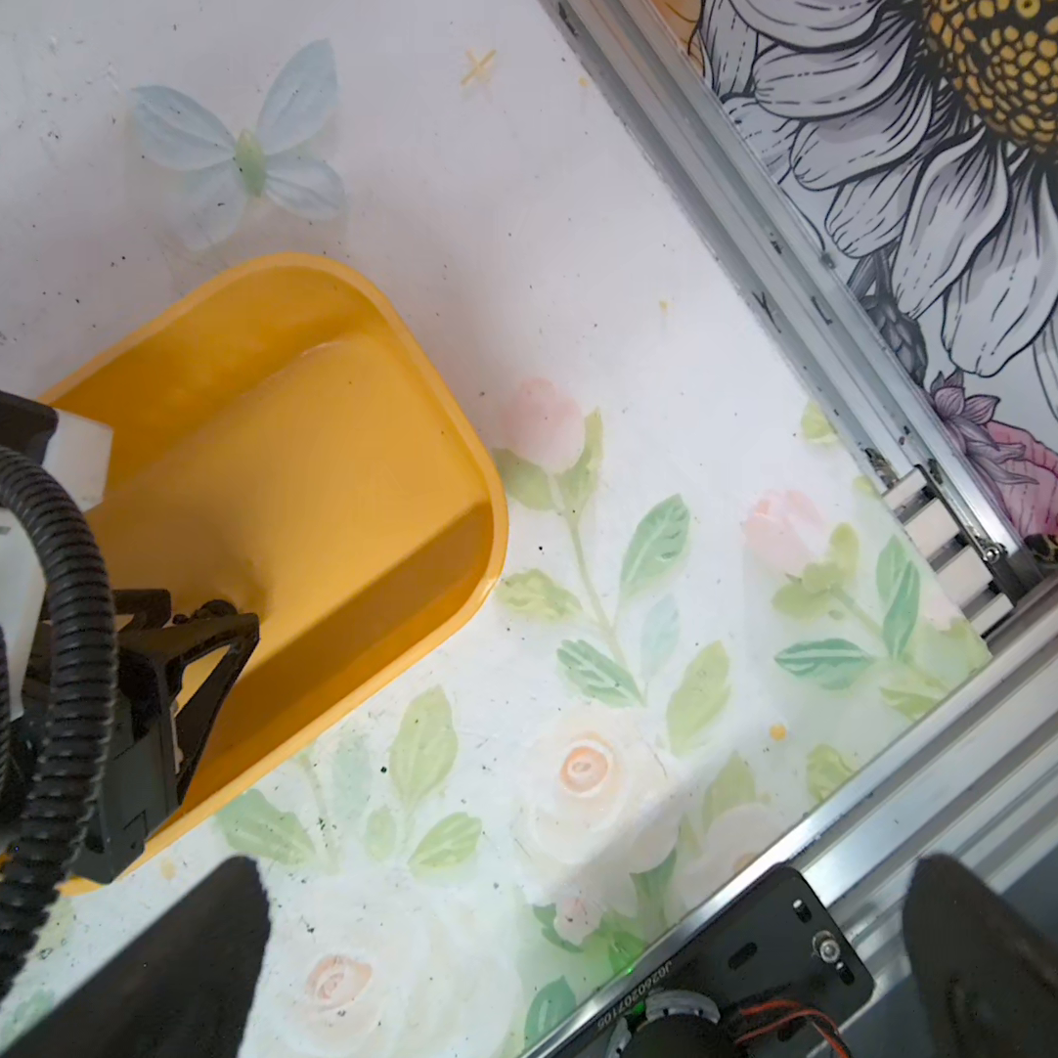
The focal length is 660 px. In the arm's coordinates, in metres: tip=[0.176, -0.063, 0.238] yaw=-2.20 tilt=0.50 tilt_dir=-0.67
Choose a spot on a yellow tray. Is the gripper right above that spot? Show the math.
Yellow tray: pixel (302, 493)
Where the gripper would land: (569, 641)
Error right in the picture ≈ -0.130 m
Error up in the picture ≈ 0.068 m
Picture right, in the arm's axes = (cos(yaw), sin(yaw)) = (cos(-2.20), sin(-2.20)) = (-0.589, -0.808)
Picture up, in the arm's axes = (-sin(yaw), cos(yaw)) = (0.808, -0.589)
Move = error right * picture right + error up * picture up = -0.130 * (-0.589, -0.808) + 0.068 * (0.808, -0.589) = (0.132, 0.065) m
New position = tip + move = (0.176, -0.063) + (0.132, 0.065) = (0.308, 0.002) m
Length of the move = sqrt(0.132^2 + 0.065^2) = 0.147 m
Lined up (within 0.02 m)? 0.147 >= 0.02, so no
